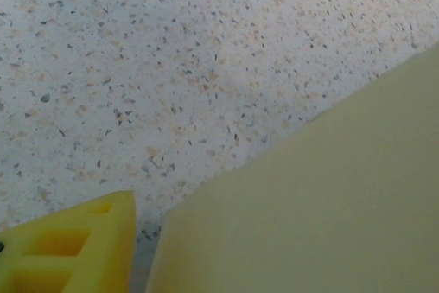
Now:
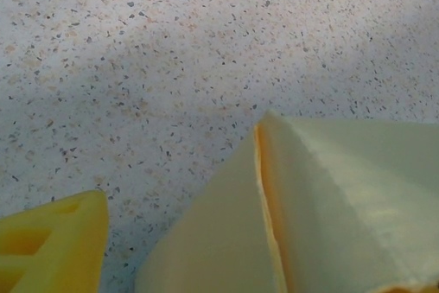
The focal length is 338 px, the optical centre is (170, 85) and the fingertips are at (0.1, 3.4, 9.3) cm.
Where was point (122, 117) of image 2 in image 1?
[187, 87]
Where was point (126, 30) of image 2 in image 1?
out of view
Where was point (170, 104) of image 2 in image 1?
[245, 81]
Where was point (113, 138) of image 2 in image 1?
[175, 108]
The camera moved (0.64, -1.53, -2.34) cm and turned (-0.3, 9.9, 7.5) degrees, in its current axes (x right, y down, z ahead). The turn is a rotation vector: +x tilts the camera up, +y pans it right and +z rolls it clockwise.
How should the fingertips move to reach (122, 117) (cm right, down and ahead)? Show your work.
Match in image 1: (187, 87)
Lens distortion: small
With the camera's turn undone = (187, 87) rotated by (0.3, -9.9, -7.5) degrees = (129, 87)
Parallax in y = 87 - 117 = -30 px
Pixels from centre = 87 - 85 = 2 px
Depth = (focal length * move down - pixels from centre * move ahead) / parallax = (338 * (-1.53) - 2 * (-2.34)) / (-30) = (-517.14 - (-4.68)) / (-30) = -512.46 / (-30) = 17.1 cm
Right of the camera = (x - centre x) * depth / focal length = (122 - 170) * 17.1 / 338 = -2.4 cm
Down from the camera = (y - centre y) * depth / focal length = (117 - 85) * 17.1 / 338 = 1.6 cm
From the fingertips = (right, down, depth) - fingertips = (-2.4, 1.6, 17.1) - (0.1, 3.4, 9.3) = (-2.5, -1.8, 7.8) cm
Would the fingertips close on that exact spot? no
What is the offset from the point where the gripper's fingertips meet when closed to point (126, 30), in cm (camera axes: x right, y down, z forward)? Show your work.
Match in image 1: out of view, so can't triangulate
Estimated depth ≈ 19.2 cm
Right of the camera = (x - centre x) * depth / focal length = (126 - 170) * 19.2 / 338 = -2.5 cm
Down from the camera = (y - centre y) * depth / focal length = (30 - 85) * 19.2 / 338 = -3.1 cm
From the fingertips = (right, down, depth) - fingertips = (-2.5, -3.1, 19.2) - (0.1, 3.4, 9.3) = (-2.6, -6.5, 9.9) cm
Would the fingertips close on that exact spot? no
